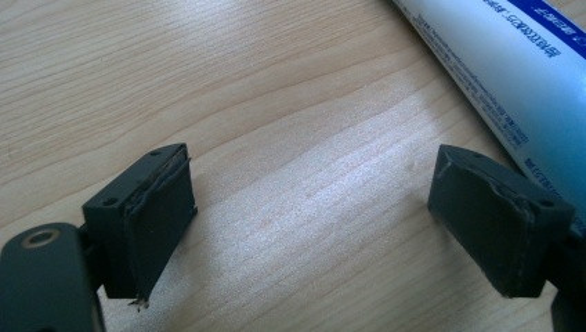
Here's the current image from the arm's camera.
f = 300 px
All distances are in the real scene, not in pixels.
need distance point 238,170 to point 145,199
4.3 cm
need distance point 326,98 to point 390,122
2.7 cm
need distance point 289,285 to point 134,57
11.3 cm
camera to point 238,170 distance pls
10.7 cm
